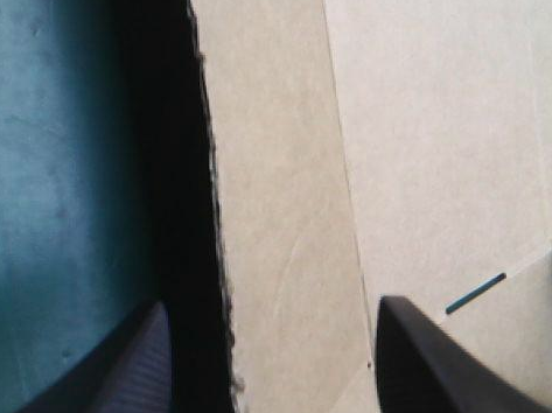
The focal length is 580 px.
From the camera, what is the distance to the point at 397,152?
0.260 m

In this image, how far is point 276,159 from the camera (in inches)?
6.88

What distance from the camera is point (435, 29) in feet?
0.921

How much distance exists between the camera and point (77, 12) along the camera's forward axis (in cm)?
16.5

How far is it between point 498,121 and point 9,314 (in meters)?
0.267

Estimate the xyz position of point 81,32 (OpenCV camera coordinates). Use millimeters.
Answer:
(-56, -51, 166)

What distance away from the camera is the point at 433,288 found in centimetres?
27.9

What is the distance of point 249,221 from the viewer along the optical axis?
0.159 m

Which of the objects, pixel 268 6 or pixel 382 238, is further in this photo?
pixel 382 238

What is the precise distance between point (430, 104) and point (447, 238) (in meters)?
0.066

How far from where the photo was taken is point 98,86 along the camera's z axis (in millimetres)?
169

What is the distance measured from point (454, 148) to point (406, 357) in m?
0.211

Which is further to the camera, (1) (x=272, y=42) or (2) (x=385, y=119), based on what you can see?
(2) (x=385, y=119)

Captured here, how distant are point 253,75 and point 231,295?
63mm

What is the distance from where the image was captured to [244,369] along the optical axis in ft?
0.510

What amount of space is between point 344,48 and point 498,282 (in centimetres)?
16.4

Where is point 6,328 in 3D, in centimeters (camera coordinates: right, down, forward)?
(-7.1, 3.2, 15.3)

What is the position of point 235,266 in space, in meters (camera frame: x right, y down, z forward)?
(-0.011, 0.016, 0.152)

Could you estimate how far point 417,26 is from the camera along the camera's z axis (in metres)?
0.270

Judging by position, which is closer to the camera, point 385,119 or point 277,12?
point 277,12

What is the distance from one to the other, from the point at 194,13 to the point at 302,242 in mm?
83
